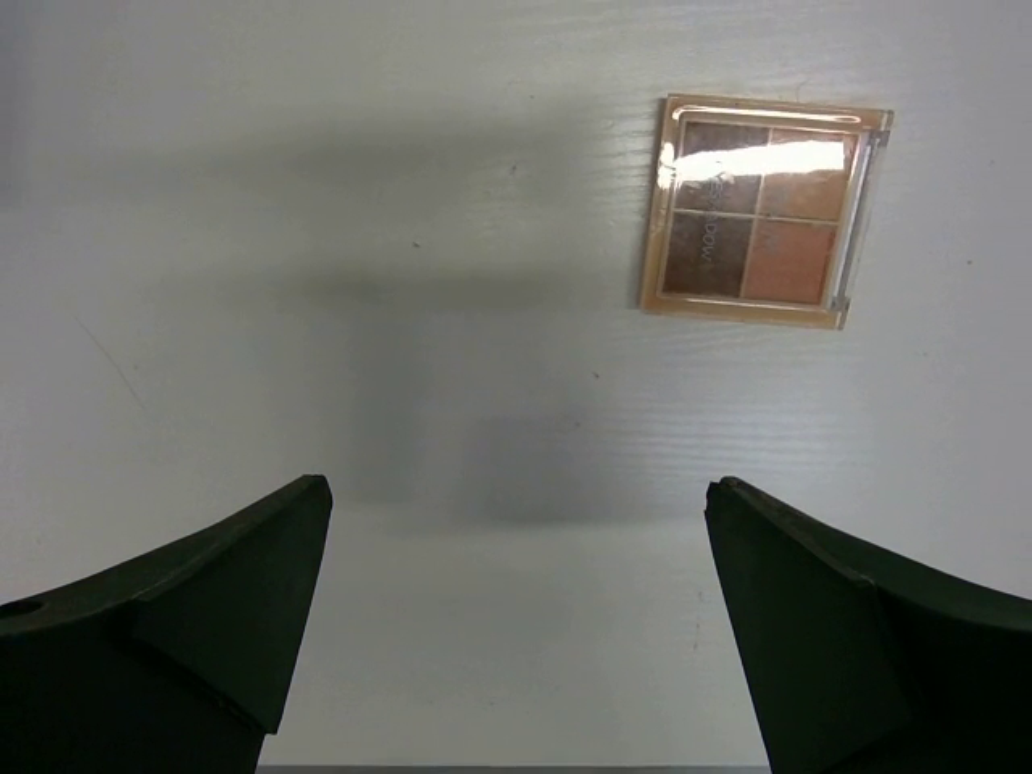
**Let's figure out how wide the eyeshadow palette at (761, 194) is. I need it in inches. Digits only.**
2.7

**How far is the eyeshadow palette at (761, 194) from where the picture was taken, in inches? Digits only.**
7.8

